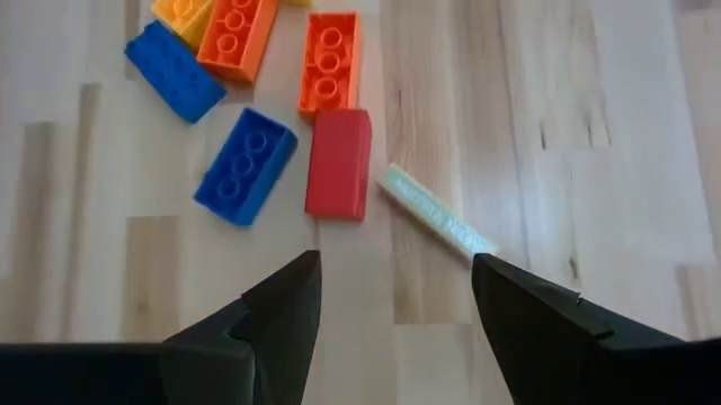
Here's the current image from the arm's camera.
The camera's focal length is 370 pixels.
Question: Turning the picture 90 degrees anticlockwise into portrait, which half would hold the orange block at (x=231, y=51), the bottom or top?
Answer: bottom

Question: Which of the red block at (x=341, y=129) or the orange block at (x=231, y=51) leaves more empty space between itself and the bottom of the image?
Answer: the orange block

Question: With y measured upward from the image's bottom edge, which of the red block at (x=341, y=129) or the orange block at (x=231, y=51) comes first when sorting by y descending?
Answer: the orange block

